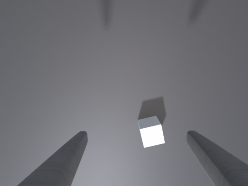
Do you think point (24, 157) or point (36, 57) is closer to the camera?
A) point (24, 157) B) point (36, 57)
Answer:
B
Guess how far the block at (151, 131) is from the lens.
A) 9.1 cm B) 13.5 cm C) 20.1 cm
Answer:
C
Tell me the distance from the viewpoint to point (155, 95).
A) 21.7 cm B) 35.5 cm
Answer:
A
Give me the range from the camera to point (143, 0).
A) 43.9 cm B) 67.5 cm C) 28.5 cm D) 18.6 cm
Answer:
D
